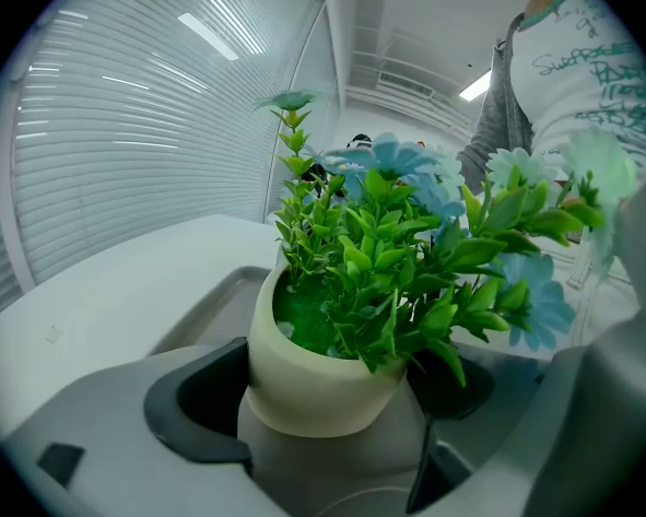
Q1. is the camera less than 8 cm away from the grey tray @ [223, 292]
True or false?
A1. false

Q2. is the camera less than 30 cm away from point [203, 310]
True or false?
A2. true

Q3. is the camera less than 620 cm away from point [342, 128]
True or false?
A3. true

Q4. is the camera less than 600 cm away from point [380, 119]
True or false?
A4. true

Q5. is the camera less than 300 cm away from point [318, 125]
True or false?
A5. true

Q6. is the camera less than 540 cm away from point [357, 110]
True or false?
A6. true

